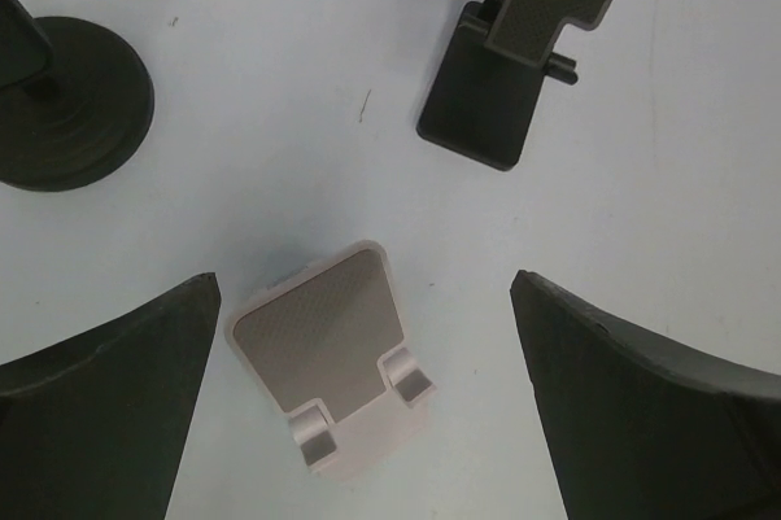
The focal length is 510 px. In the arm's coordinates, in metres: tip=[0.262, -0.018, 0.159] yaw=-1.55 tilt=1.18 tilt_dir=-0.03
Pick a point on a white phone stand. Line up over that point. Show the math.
White phone stand: at (334, 358)
Where the gripper would land: (352, 292)
Error right in the image: about -0.005 m
Error up in the image: about -0.023 m
Image right, in the arm's axes = (cos(yaw), sin(yaw)) = (cos(-1.55), sin(-1.55)) = (0.021, -1.000)
Image up, in the arm's axes = (-sin(yaw), cos(yaw)) = (1.000, 0.021)
Move = error right * image right + error up * image up = -0.005 * (0.021, -1.000) + (-0.023) * (1.000, 0.021) = (-0.023, 0.005) m
New position = tip + move = (0.262, -0.018) + (-0.023, 0.005) = (0.239, -0.013) m
Length of the move = sqrt((-0.023)^2 + 0.005^2) = 0.024 m
Lined up before moving (within 0.02 m)? 0.024 >= 0.02, so no
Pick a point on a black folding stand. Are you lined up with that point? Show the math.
Black folding stand: at (535, 27)
Where the gripper would land: (352, 292)
Error right in the image: about 0.100 m
Error up in the image: about 0.148 m
Image right, in the arm's axes = (cos(yaw), sin(yaw)) = (cos(-1.55), sin(-1.55)) = (0.021, -1.000)
Image up, in the arm's axes = (-sin(yaw), cos(yaw)) = (1.000, 0.021)
Move = error right * image right + error up * image up = 0.100 * (0.021, -1.000) + 0.148 * (1.000, 0.021) = (0.150, -0.097) m
New position = tip + move = (0.262, -0.018) + (0.150, -0.097) = (0.412, -0.115) m
Length of the move = sqrt(0.150^2 + (-0.097)^2) = 0.179 m
Lined up (within 0.02 m)? 0.179 >= 0.02, so no
